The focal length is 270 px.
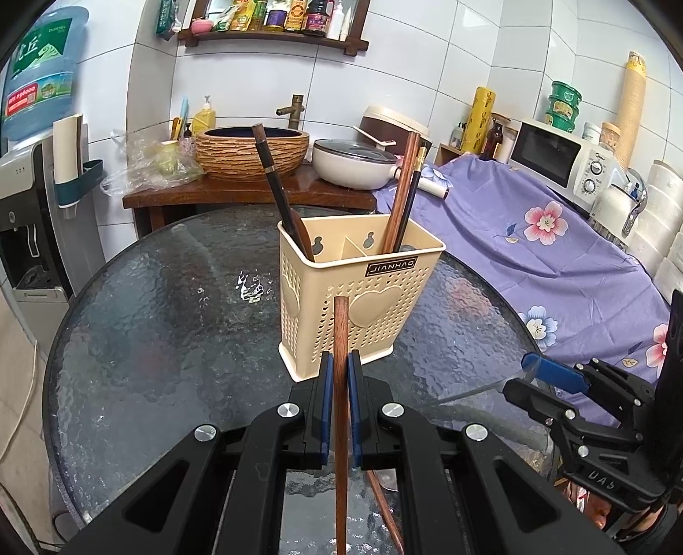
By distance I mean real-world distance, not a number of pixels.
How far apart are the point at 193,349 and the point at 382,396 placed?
0.882 feet

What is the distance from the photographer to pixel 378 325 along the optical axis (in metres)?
0.27

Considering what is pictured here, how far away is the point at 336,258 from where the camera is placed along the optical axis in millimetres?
270

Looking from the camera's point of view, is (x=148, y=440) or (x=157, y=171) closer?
(x=148, y=440)

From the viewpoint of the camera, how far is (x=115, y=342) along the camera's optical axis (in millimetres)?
245

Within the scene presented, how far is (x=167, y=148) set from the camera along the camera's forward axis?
68.1 cm

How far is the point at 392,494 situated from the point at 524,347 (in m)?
0.34

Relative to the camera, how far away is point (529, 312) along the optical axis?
623mm

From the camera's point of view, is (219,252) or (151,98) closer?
(219,252)

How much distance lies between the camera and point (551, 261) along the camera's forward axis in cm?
63.1

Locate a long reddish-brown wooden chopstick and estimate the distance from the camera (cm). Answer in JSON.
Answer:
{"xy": [341, 432], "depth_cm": 11.5}

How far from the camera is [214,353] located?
0.913ft

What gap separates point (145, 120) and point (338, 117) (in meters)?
0.79

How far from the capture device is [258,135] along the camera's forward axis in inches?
6.36

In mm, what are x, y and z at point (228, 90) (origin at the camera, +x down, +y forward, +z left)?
(-777, 847, 462)

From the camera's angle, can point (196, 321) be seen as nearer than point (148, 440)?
No

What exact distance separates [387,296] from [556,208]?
81.8cm

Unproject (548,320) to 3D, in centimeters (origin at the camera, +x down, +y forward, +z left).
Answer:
(11.3, 57.7, -56.8)
